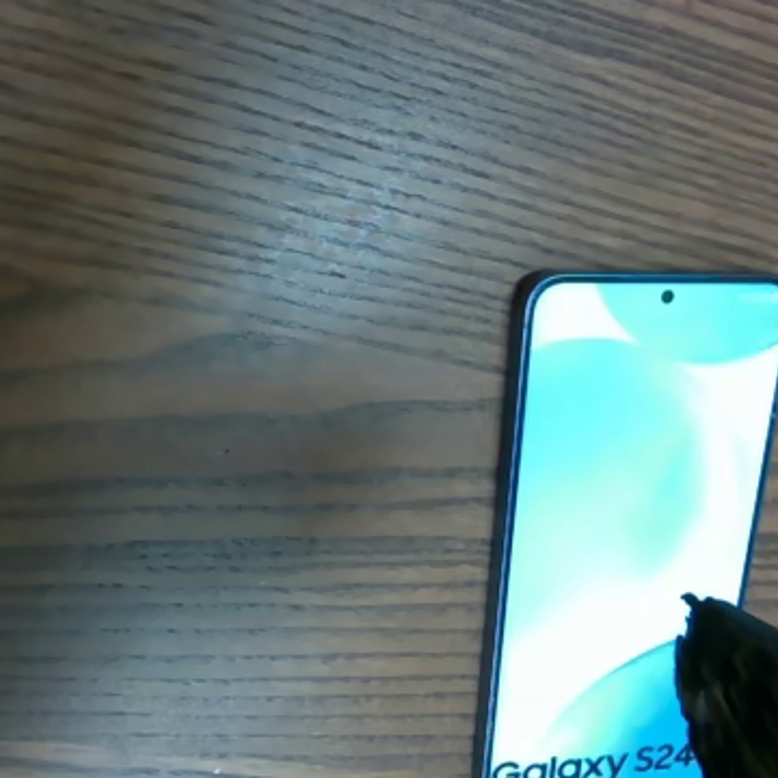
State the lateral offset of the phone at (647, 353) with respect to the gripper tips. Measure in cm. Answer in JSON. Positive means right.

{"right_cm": 8.6}

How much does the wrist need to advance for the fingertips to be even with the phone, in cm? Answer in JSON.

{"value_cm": 9.1}

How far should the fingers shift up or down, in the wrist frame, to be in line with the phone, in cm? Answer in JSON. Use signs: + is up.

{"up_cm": 0.4}

